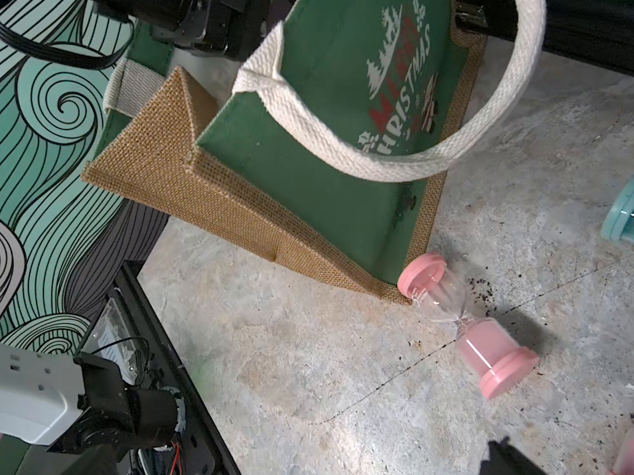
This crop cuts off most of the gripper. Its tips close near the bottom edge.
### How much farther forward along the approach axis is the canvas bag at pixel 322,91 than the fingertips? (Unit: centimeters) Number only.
15.3

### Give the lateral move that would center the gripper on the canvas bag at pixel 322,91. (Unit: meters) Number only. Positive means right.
0.016

